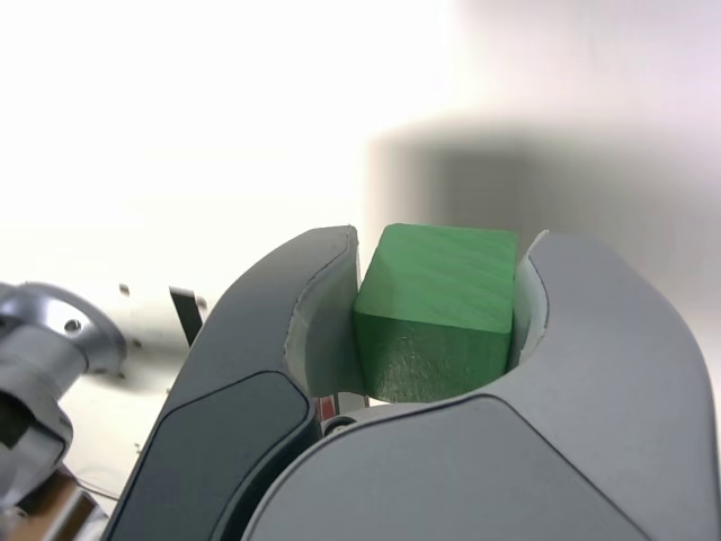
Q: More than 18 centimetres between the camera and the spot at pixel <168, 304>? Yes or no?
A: yes
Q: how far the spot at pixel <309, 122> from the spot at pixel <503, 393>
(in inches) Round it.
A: 7 inches
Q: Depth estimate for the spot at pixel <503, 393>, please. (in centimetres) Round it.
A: 6 centimetres
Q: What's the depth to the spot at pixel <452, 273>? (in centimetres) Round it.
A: 11 centimetres
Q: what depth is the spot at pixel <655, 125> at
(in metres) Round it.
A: 0.18 metres
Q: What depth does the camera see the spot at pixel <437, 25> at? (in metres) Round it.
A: 0.17 metres
